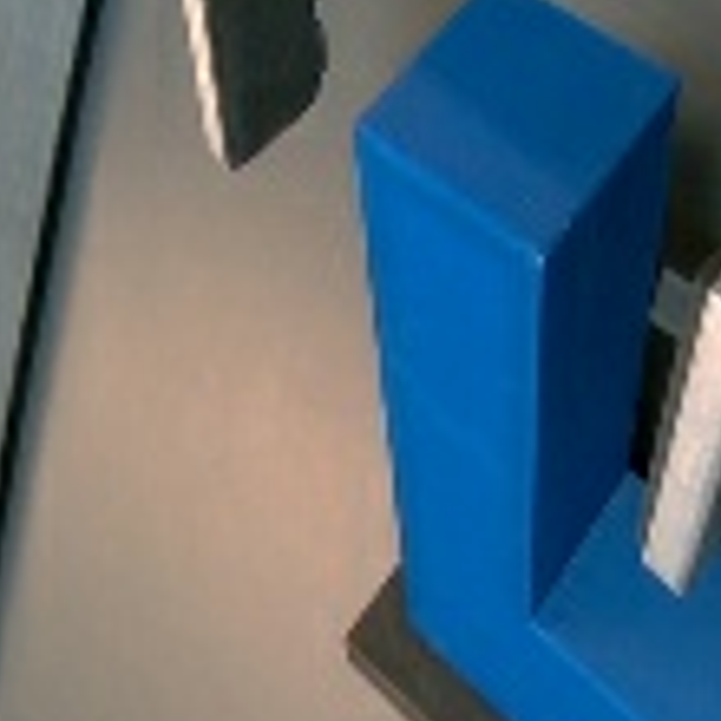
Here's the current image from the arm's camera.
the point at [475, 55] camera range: 5.4 inches
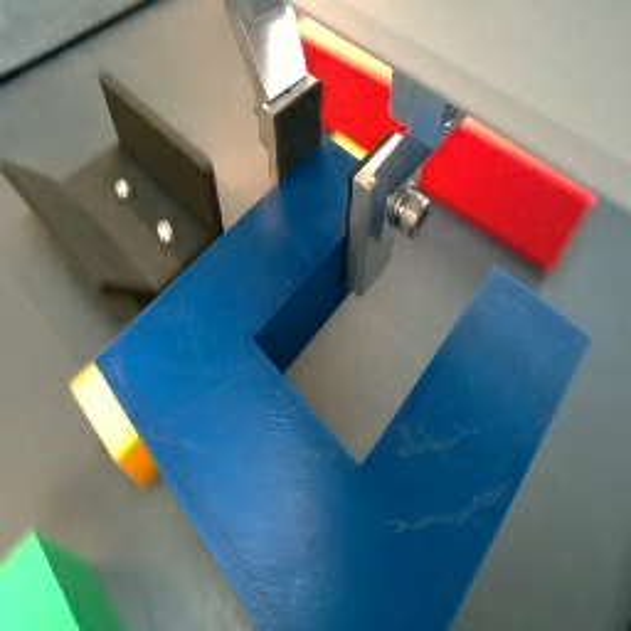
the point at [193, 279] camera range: 5.0 inches
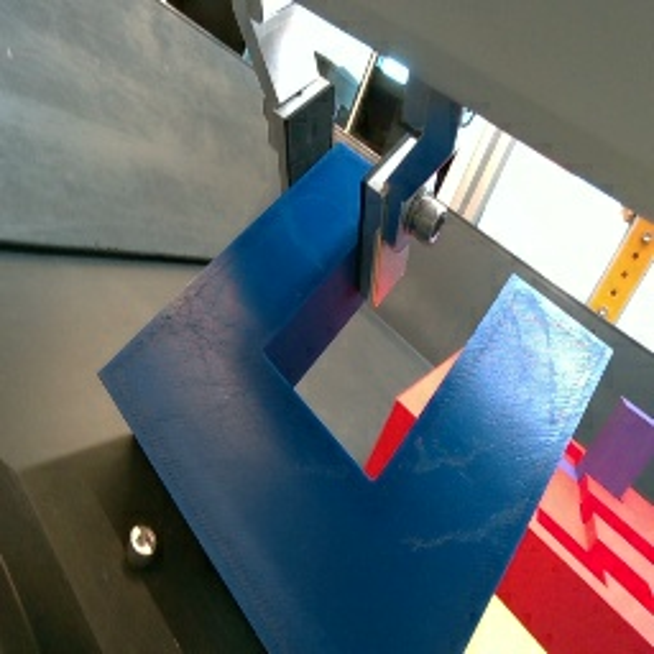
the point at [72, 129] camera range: 11.8 inches
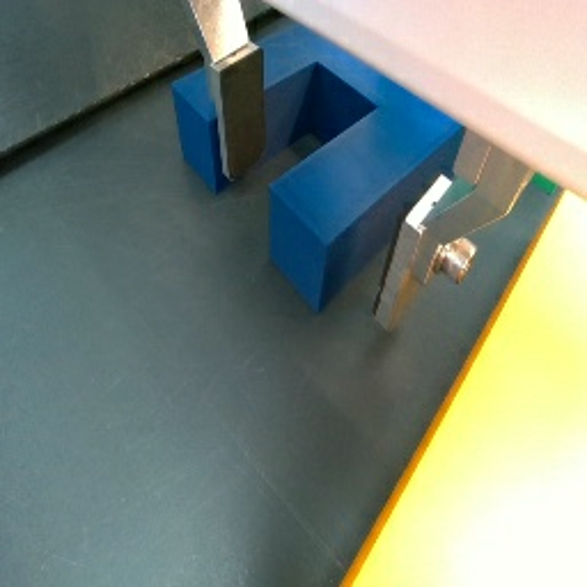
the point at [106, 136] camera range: 7.5 inches
